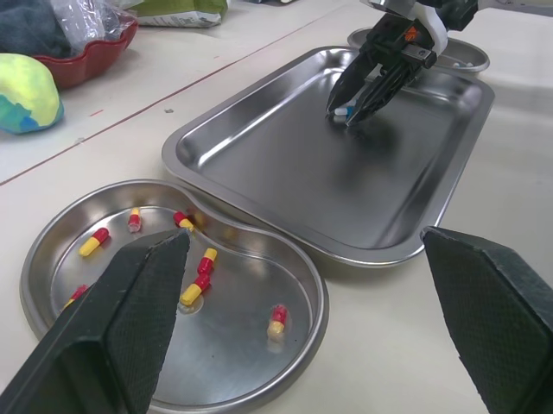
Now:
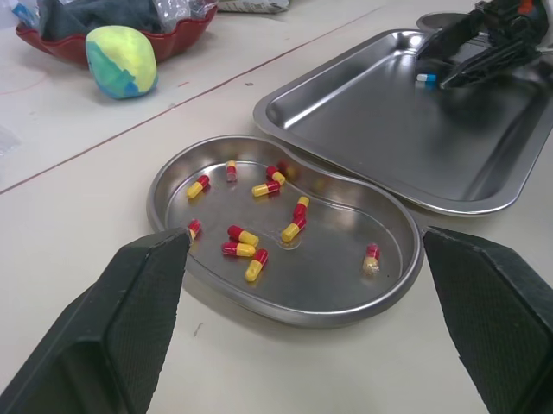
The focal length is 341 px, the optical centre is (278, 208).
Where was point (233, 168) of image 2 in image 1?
[136, 217]
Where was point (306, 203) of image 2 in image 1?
[213, 257]
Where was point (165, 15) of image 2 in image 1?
[73, 36]
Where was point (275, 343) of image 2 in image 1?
out of view
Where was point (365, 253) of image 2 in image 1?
[270, 316]
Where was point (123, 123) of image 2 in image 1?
[18, 164]
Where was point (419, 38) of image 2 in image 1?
[348, 55]
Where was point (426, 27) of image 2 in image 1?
[355, 44]
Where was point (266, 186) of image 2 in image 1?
hidden
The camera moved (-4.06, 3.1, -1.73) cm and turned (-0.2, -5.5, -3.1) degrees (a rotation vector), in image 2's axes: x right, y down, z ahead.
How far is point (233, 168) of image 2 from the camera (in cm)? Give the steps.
In image 1: (136, 217)
Lens distortion: small
With the camera's turn undone = (136, 217) rotated by (0.2, 5.5, 3.1) degrees = (173, 209)
Shift in x = 173 − 233 = -60 px
Pixels from centre = 173 − 278 = -105 px
Depth = (focal length × move right − pixels from centre × move ahead) / shift = (341 × (-4.06) − (-105) × (-1.73)) / (-60) = (-1384.46 − 181.65) / (-60) = -1566.11 / (-60) = 26.1 cm
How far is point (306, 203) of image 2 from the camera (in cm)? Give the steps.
In image 1: (213, 257)
Lens distortion: small
With the camera's turn undone = (213, 257) rotated by (0.2, 5.5, 3.1) degrees = (244, 252)
Shift in x = 244 − 306 = -62 px
Pixels from centre = 244 − 278 = -34 px
Depth = (focal length × move right − pixels from centre × move ahead) / shift = (341 × (-4.06) − (-34) × (-1.73)) / (-62) = (-1384.46 − 58.82) / (-62) = -1443.28 / (-62) = 23.3 cm
